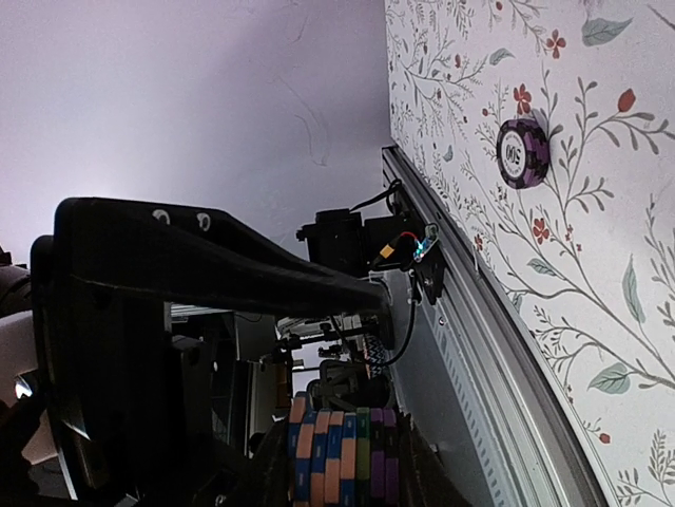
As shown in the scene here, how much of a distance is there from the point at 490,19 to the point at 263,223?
0.552 metres

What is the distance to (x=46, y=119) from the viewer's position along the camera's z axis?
49.0 cm

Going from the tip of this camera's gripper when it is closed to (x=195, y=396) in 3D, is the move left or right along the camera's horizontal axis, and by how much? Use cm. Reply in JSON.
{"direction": "left", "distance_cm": 6.0}

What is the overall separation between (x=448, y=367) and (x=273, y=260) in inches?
13.19

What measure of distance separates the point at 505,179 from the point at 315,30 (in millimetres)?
437

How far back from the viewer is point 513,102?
0.622 ft

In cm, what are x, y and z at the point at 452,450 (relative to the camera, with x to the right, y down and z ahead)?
(14.1, 24.5, 38.3)

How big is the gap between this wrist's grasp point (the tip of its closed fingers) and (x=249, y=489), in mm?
39

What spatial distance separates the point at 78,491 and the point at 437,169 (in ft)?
1.224

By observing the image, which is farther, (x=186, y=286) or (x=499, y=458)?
(x=499, y=458)

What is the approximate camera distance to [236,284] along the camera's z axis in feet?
0.252

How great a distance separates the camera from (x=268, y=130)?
572 mm

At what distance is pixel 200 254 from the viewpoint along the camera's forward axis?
7.6 centimetres

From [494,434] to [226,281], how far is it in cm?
28.7

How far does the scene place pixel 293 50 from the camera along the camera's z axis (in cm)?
49.9

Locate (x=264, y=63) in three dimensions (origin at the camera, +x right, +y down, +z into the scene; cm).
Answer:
(-11.8, -29.6, 50.7)

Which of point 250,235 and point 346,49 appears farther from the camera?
point 346,49

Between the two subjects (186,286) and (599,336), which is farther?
(599,336)

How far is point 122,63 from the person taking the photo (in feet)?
1.529

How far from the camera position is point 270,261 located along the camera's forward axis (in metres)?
0.110

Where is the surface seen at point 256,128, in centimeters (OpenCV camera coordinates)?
(-13.7, -20.6, 56.8)

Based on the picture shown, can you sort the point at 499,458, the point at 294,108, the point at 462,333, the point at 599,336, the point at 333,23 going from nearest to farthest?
the point at 599,336
the point at 499,458
the point at 462,333
the point at 333,23
the point at 294,108

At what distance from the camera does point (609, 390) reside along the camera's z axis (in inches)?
5.08

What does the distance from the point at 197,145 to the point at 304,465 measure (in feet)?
1.973

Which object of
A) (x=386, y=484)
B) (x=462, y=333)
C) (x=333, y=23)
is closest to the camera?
(x=386, y=484)

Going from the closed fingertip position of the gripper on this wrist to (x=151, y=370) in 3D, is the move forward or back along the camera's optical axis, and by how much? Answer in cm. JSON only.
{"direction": "forward", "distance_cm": 2.3}

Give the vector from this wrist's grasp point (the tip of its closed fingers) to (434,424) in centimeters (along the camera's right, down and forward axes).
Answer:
(13.8, 20.0, 38.1)
